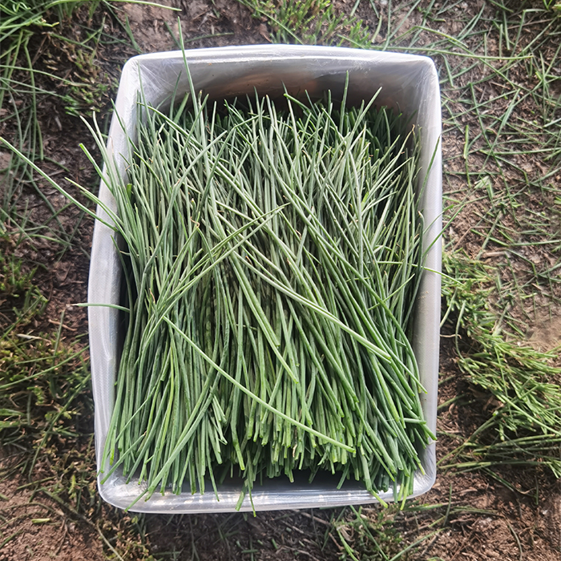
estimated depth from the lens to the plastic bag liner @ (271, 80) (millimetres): 485
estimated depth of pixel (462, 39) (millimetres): 591
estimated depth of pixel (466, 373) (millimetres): 562
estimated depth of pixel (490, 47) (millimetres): 597
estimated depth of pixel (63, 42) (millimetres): 525
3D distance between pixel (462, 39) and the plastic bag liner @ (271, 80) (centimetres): 25
